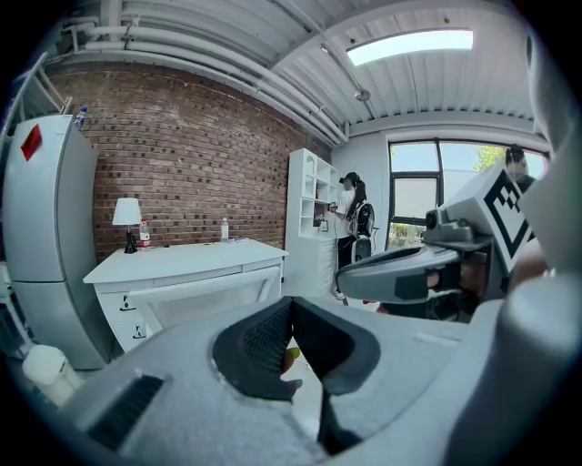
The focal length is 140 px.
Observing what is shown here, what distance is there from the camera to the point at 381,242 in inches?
87.69

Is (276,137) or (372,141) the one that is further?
(372,141)

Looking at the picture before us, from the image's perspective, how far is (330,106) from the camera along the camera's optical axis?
179.9 centimetres

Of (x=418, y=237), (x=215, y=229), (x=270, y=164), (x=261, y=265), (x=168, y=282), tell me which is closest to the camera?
(x=168, y=282)

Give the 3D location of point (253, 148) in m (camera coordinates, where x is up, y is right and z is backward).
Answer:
(0.965, -0.445, -1.464)

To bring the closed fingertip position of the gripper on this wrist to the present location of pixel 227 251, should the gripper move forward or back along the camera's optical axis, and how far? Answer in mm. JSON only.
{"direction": "forward", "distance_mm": 831}

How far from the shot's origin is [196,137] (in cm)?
102.2

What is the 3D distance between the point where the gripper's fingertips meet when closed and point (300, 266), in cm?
168.7

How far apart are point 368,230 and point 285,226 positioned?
1.141 meters

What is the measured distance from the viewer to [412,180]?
1885 mm

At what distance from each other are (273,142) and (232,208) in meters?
1.049

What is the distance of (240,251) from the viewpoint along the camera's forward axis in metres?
0.975

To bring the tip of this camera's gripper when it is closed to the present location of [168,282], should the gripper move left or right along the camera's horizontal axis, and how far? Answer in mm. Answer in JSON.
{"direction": "left", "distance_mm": 621}

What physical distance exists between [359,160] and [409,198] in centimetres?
116.8

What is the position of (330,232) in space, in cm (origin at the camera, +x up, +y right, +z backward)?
(-4.7, 72.6, -244.8)

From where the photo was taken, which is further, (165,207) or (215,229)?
(215,229)

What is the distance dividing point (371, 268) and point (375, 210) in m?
2.643

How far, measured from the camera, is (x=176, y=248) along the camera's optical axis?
2.780 ft

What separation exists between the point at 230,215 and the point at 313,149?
1.845 m

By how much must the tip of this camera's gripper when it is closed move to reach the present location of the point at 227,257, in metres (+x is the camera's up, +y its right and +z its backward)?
(-0.121, -0.412, -0.717)

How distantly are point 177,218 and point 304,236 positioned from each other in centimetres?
140.2

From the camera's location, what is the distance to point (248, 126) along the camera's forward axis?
137.1 centimetres

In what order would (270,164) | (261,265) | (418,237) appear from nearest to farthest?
1. (261,265)
2. (270,164)
3. (418,237)

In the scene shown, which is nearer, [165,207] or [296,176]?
[165,207]

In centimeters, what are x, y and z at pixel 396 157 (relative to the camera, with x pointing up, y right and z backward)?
(134.3, 195.8, -201.3)

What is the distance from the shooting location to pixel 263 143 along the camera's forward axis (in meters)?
1.545

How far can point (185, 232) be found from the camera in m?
1.093
